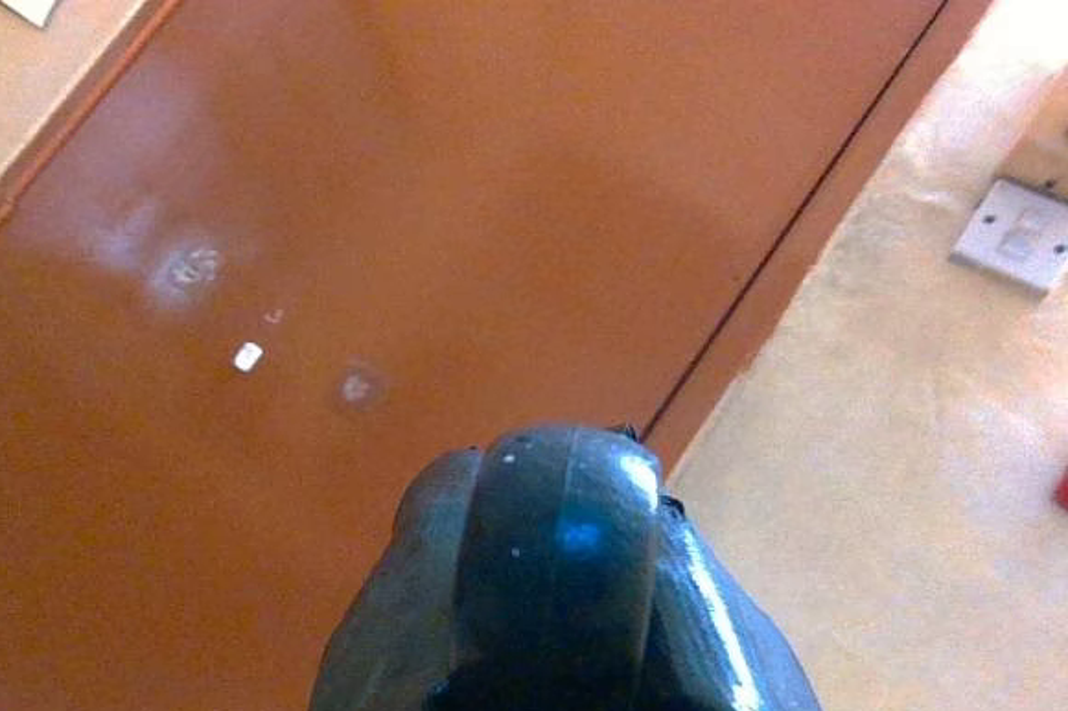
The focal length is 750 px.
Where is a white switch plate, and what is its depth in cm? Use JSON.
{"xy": [1017, 234], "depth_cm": 68.3}
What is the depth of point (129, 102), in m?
0.858
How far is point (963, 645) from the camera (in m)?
0.619
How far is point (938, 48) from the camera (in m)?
0.691
